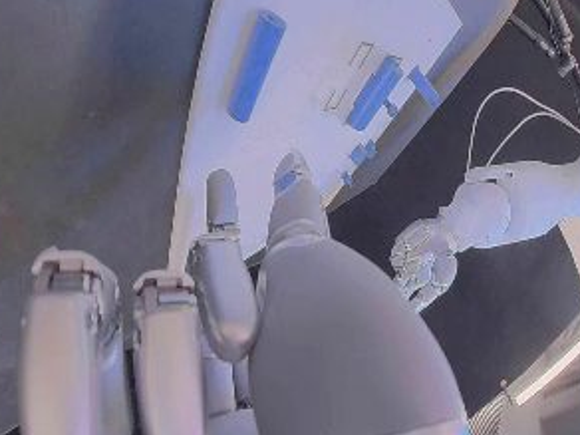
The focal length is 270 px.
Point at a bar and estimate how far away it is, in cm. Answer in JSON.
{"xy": [257, 64], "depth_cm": 11.9}
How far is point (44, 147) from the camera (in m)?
0.086
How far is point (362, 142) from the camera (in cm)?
36.7
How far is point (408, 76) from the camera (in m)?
0.281
